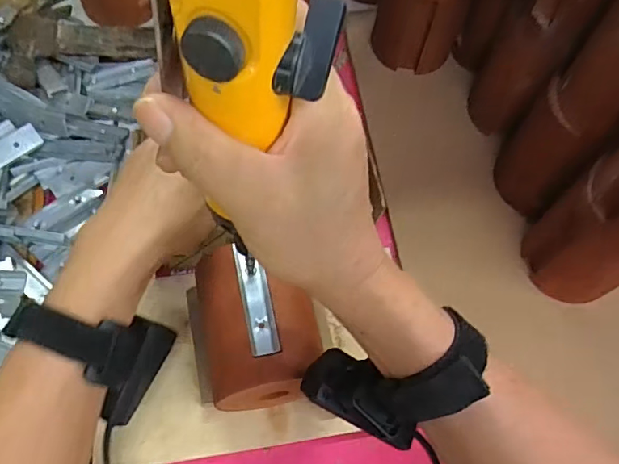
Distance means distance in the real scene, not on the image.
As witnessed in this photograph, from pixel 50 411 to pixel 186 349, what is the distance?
141 millimetres

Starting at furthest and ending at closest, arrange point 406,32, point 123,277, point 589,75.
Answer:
point 406,32 → point 589,75 → point 123,277

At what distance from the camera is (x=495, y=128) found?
0.479 m

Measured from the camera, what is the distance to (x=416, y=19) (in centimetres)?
47.5

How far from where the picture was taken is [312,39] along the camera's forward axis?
0.548ft

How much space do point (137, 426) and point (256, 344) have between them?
12.0cm

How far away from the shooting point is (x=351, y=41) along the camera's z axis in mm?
536

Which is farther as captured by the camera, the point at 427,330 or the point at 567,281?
the point at 567,281

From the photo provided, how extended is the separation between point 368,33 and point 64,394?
44.3 cm

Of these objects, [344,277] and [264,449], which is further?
[264,449]

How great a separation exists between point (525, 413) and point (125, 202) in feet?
0.788

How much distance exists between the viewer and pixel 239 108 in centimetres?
16.8

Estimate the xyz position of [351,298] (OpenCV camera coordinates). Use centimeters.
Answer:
(1.9, 3.1, 22.5)

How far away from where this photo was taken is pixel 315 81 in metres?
0.170

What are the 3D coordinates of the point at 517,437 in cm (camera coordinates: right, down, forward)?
(9.8, 9.8, 22.9)

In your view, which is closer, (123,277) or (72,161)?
(123,277)

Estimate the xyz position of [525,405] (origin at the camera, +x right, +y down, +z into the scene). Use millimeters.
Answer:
(102, 83, 232)

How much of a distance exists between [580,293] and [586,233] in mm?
57

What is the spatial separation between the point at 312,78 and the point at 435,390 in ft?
0.487

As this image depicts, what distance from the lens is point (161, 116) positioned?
0.179 meters

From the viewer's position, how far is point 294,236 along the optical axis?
0.200 metres

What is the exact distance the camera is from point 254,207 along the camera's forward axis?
0.191 m

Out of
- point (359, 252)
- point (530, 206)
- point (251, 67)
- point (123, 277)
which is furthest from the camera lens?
point (530, 206)
